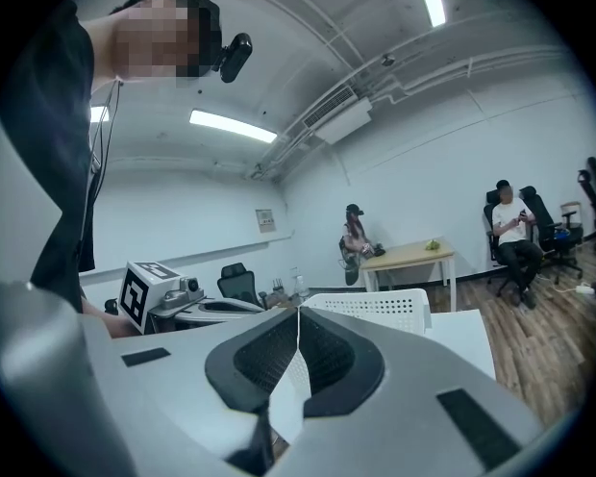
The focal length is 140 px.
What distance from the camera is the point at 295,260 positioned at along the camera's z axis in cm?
357.2

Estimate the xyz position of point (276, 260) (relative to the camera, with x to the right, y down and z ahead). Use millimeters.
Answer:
(-482, 484, 3216)

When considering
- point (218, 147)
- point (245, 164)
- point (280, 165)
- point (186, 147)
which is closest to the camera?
point (186, 147)

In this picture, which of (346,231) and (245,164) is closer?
(346,231)

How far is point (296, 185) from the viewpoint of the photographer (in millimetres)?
3342

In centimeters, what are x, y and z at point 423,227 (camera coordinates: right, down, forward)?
(183.4, -15.8, 174.9)

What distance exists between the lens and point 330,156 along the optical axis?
262.7cm

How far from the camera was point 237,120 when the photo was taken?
1447 mm

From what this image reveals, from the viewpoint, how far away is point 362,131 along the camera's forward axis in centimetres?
210.1

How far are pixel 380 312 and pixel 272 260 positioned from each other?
2.92m

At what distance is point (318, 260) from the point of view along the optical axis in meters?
3.17

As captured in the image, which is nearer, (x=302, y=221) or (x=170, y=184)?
(x=170, y=184)

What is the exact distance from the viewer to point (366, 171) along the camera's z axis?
221.4 centimetres

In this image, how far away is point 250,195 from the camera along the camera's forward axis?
3094mm

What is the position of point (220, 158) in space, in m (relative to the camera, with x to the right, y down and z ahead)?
(-1.454, -1.507, 2.351)

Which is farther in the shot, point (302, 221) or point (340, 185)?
point (302, 221)

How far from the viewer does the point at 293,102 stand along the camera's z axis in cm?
182.5

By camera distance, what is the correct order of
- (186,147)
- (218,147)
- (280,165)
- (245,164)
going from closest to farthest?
(186,147) < (218,147) < (245,164) < (280,165)

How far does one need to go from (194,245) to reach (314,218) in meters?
2.38

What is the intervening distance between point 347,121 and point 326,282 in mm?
3043

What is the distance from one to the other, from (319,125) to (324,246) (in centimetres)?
223.0

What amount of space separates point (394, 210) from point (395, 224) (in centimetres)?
22.6

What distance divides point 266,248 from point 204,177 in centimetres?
196.4
